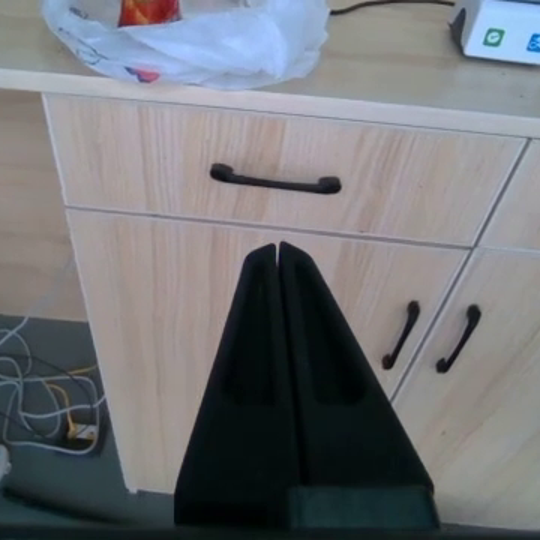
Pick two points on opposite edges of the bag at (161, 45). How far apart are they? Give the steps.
Physical size ~ 21.2 cm
Opposite edges: (66, 45), (321, 45)
Size in the image = 321 - 66 = 255 px
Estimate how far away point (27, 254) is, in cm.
122.2
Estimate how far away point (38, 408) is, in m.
1.21
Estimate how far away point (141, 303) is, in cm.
62.8
